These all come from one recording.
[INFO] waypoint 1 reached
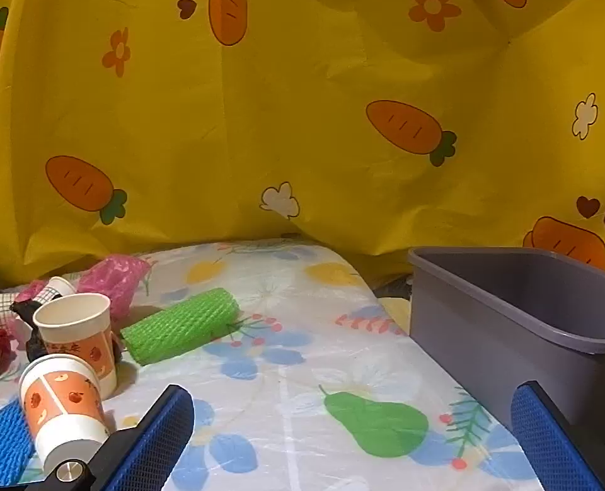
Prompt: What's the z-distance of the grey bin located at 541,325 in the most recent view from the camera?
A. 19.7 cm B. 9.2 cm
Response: A. 19.7 cm

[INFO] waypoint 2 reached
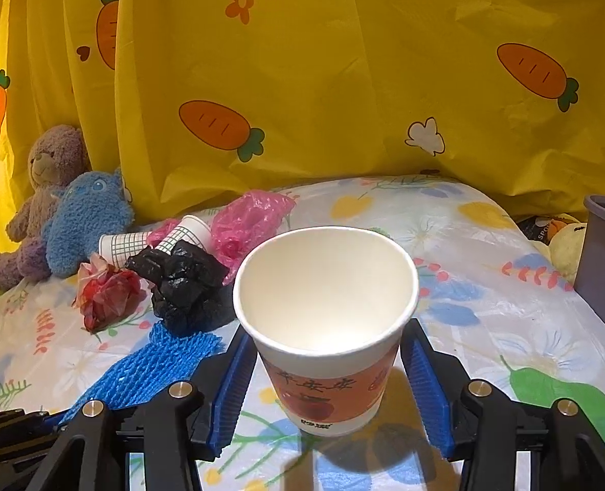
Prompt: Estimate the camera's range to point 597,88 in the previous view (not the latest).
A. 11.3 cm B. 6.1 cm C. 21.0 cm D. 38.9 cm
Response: D. 38.9 cm

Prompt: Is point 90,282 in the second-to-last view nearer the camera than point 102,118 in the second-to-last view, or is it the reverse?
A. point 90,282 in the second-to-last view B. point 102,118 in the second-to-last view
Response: A. point 90,282 in the second-to-last view

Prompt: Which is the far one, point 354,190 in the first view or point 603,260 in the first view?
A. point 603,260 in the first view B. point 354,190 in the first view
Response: B. point 354,190 in the first view

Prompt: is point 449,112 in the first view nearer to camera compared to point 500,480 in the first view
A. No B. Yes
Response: A. No

